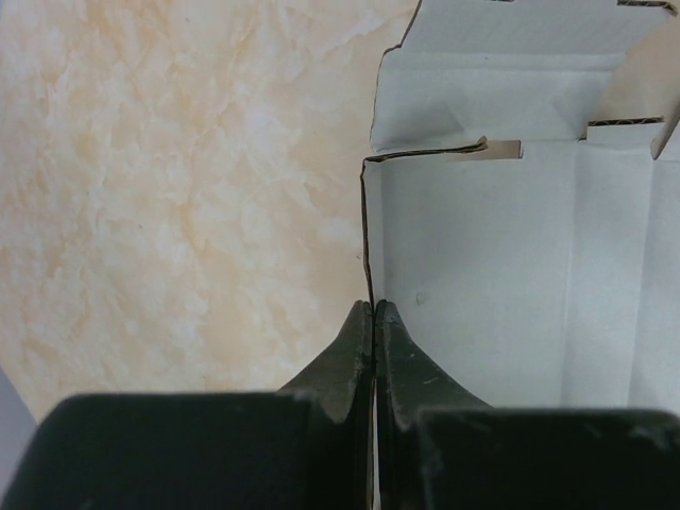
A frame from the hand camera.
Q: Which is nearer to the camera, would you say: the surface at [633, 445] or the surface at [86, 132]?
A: The surface at [633, 445]
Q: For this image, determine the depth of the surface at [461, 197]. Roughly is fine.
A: 17 centimeters
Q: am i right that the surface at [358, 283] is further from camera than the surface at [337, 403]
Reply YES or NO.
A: YES
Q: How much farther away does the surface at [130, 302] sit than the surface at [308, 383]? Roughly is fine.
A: 27 centimeters
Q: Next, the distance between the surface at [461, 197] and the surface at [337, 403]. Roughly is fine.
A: 12 centimeters
